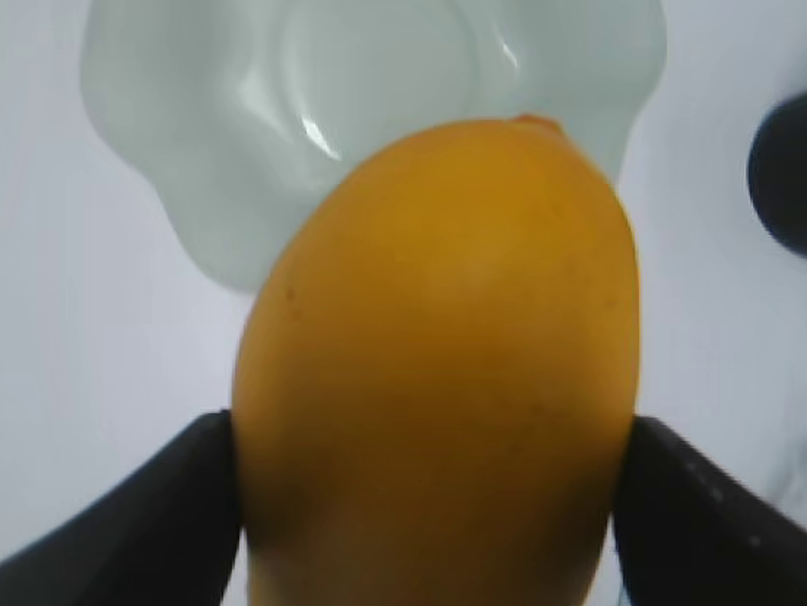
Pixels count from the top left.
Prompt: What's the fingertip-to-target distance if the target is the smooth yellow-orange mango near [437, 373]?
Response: approx. 33 millimeters

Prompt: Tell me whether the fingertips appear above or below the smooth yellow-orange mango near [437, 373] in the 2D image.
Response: below

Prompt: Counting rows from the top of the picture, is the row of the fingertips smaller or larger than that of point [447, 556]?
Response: smaller

